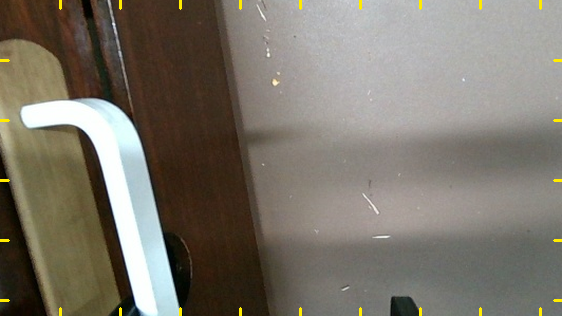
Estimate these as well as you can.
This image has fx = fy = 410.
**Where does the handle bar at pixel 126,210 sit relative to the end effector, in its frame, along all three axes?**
Left by 41 mm; up by 48 mm; back by 37 mm.

